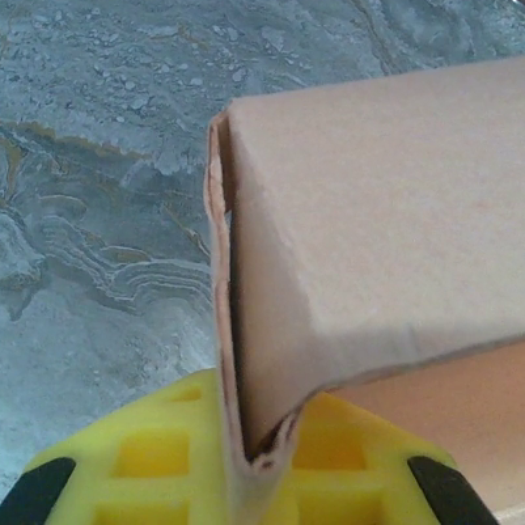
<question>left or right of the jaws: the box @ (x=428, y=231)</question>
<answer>right</answer>
